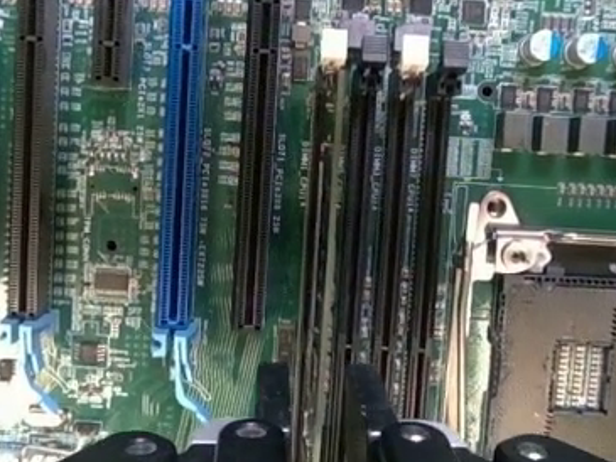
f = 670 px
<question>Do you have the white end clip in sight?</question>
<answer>Yes</answer>
